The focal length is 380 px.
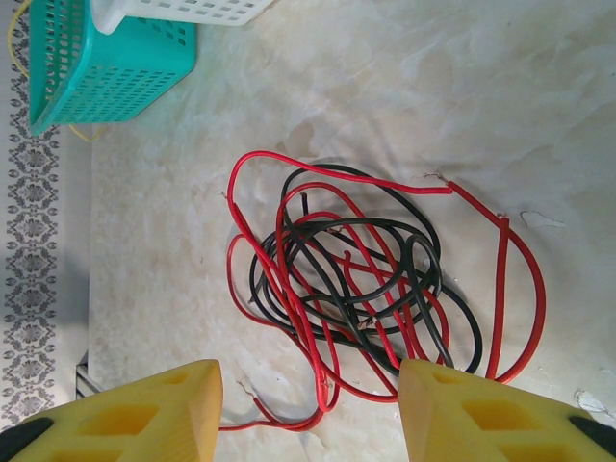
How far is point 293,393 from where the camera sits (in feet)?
0.856

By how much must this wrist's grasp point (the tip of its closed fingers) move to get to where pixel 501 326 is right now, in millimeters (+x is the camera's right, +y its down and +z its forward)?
(81, 3, 65)

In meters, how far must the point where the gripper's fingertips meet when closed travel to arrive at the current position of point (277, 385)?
0.195

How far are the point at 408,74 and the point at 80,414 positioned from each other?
203 millimetres

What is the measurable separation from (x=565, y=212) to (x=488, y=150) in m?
0.042

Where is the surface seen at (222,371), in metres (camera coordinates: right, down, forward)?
(-0.074, 0.118, 0.327)

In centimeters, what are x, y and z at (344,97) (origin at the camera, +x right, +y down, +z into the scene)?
(2.2, -8.5, 23.4)

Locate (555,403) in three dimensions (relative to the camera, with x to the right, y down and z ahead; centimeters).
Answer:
(4.5, 3.1, 6.8)

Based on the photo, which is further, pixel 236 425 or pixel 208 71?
pixel 208 71

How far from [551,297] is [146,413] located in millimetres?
153

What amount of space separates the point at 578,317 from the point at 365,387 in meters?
0.116

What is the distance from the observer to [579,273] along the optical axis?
14.5cm

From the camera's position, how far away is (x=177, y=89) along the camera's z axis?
0.403m

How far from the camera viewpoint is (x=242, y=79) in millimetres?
315

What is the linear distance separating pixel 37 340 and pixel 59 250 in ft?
0.509

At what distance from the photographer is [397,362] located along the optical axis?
0.599 ft

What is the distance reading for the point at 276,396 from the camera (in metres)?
0.274

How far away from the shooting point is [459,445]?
60 millimetres

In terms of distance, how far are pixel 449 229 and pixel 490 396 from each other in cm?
12.2

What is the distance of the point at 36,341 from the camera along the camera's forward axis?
0.636 m

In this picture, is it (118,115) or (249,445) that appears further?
(118,115)

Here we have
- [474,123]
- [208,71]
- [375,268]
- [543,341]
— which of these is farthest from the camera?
[208,71]

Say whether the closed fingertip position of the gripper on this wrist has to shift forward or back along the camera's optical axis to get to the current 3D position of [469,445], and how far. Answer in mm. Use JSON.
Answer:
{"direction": "back", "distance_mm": 36}

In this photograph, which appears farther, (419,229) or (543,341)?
(419,229)

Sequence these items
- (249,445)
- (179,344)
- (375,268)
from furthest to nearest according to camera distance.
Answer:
(179,344) → (249,445) → (375,268)

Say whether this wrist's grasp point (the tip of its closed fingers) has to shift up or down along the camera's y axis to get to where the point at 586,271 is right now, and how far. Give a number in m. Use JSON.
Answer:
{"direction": "up", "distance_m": 0.021}

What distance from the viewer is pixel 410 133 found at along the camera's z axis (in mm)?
200
